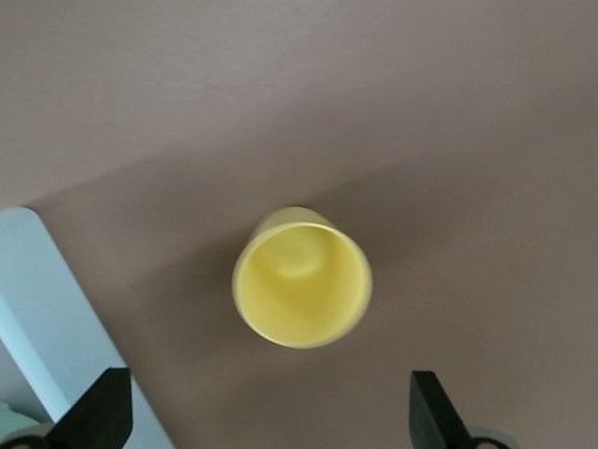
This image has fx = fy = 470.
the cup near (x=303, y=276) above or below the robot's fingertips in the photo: above
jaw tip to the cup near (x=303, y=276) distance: 18.5 centimeters
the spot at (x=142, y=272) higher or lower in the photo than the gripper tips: higher
